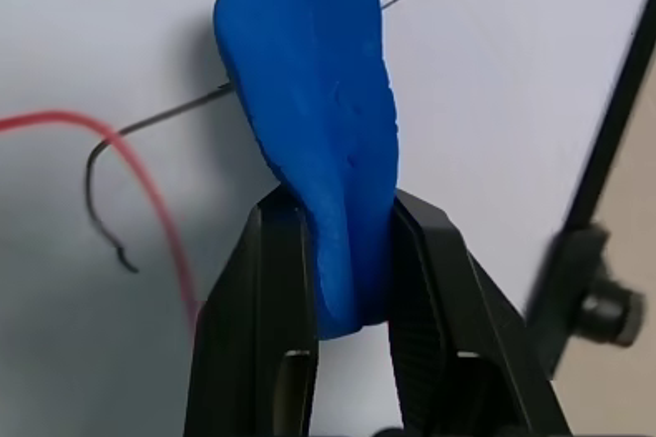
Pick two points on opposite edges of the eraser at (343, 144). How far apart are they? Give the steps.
Real size ≈ 2.5 cm
Endpoints: (268, 165), (398, 130)
Size in the image = √((398 − 268)² + (165 − 130)²) = 135 px
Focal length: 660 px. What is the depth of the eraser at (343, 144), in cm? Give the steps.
Depth = focal length × real size ÷ size in the image = 660 × 2.5 ÷ 135 = 12.2 cm
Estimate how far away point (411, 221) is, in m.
0.116
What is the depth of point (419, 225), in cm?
11.2
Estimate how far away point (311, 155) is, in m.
0.119
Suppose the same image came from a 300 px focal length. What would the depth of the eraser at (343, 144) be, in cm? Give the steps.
Depth = focal length × real size ÷ size in the image = 300 × 2.5 ÷ 135 = 5.6 cm
